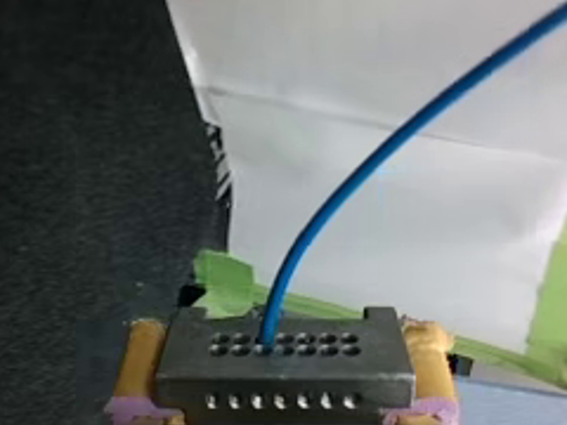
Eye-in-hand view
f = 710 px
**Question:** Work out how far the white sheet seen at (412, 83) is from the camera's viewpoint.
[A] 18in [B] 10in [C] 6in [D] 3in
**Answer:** [A] 18in

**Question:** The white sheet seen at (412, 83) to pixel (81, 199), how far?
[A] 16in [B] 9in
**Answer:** [B] 9in

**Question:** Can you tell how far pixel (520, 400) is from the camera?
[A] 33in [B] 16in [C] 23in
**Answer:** [C] 23in

